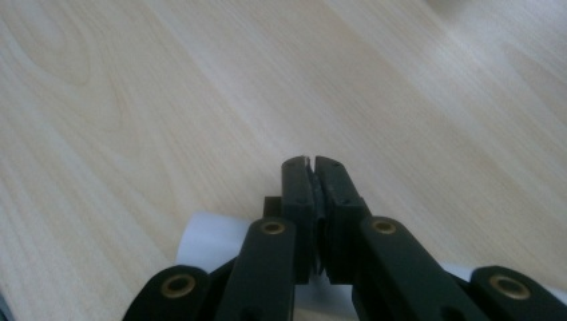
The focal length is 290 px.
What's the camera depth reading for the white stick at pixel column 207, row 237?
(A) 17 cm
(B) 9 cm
(B) 9 cm

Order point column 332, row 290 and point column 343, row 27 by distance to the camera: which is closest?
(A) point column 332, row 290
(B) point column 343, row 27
(A) point column 332, row 290

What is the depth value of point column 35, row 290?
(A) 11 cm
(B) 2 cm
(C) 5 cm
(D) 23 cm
(A) 11 cm

